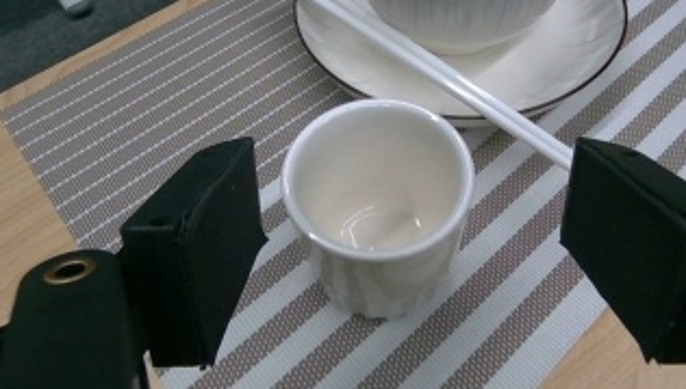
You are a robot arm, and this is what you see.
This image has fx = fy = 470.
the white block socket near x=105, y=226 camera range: Not in this picture.
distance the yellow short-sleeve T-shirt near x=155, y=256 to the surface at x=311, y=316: Not in view.
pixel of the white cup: x=378, y=198
